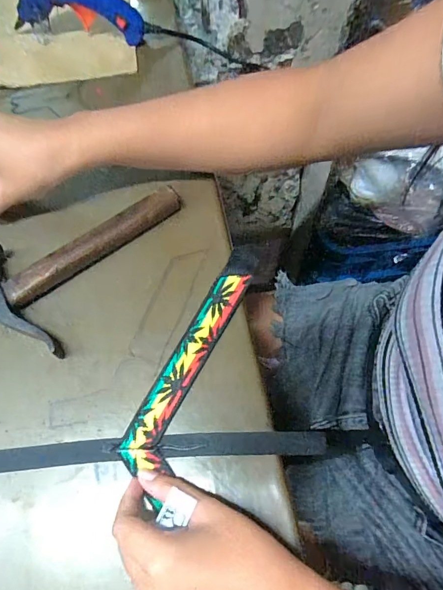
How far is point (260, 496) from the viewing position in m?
0.266

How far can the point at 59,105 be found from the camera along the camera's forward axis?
43.9cm

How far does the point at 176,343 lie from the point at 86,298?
91mm

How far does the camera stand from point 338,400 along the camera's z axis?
41.9 centimetres

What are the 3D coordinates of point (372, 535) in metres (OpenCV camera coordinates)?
(0.146, 0.242, 0.368)

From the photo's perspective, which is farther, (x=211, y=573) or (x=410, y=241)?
(x=410, y=241)

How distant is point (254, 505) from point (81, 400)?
0.499 ft

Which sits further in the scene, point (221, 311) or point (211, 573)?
point (221, 311)

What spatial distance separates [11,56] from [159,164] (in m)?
0.265

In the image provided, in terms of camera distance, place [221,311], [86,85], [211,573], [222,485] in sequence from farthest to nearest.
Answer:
[86,85] > [221,311] > [222,485] > [211,573]

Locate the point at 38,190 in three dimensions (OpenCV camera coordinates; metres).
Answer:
(-0.160, -0.085, 0.338)

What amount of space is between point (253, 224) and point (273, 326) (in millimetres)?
406

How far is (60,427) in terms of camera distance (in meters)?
0.282

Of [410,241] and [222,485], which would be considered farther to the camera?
[410,241]

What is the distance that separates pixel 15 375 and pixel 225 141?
0.257 meters

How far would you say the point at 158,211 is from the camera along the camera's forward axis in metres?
0.352

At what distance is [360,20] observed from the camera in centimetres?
53.8

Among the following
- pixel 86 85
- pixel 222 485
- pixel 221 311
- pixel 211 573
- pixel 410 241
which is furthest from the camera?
pixel 410 241

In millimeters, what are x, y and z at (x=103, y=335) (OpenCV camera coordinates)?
(-101, 37, 319)

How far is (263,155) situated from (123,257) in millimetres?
148

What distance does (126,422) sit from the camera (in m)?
0.282

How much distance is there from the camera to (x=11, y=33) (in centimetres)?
48.0

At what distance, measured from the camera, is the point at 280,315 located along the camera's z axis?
1.637ft
